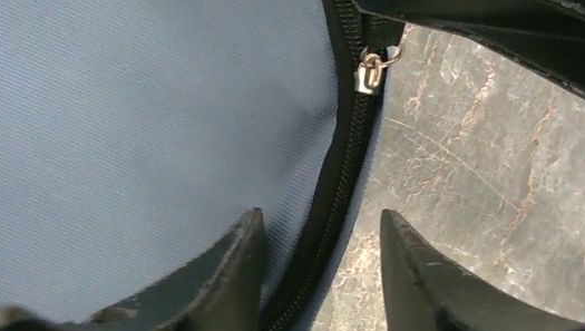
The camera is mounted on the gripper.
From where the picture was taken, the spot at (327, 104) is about 16.9 cm away.
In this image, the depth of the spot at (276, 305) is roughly 16.3 cm.
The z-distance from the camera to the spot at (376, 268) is 27.1 cm.
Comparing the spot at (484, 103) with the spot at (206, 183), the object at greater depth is the spot at (484, 103).
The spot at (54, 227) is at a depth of 15.8 cm.
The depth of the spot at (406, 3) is 9.9 cm.
